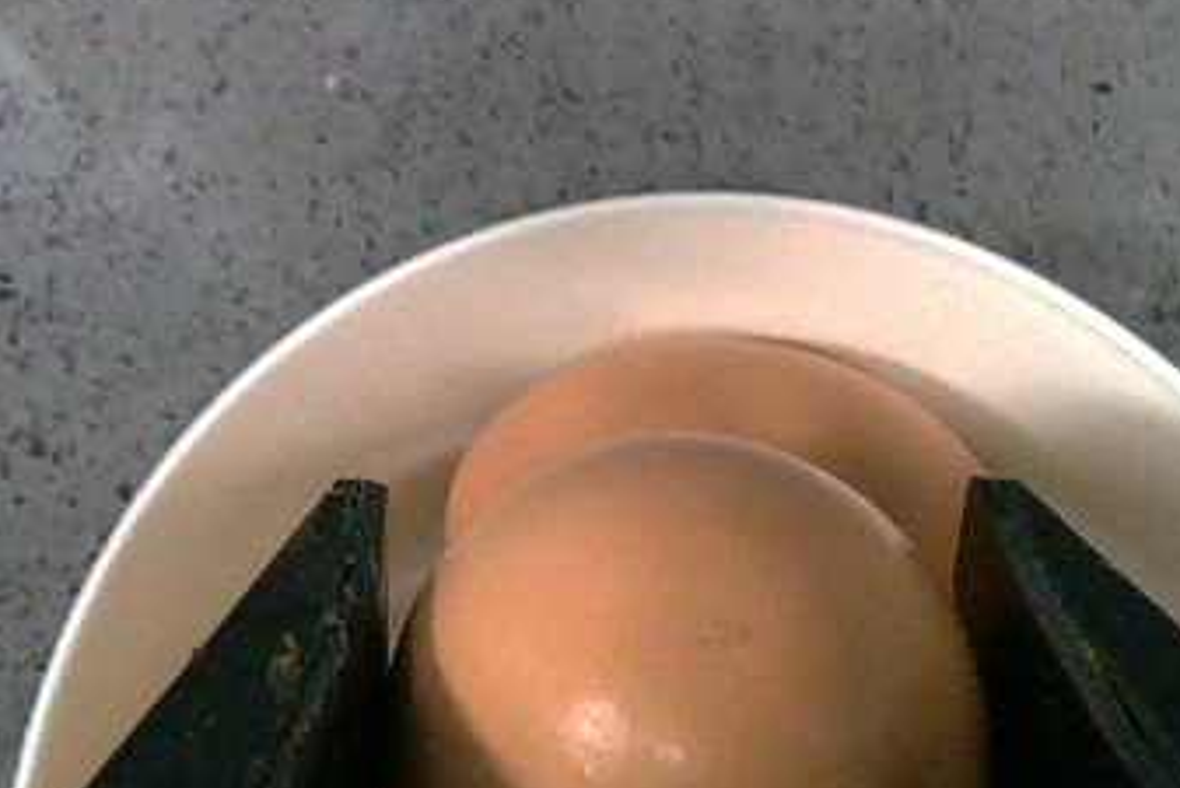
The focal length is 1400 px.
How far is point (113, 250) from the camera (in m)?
0.200
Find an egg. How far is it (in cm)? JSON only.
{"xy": [688, 726], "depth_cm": 7.9}
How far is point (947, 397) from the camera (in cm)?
14.0
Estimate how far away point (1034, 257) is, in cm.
18.5
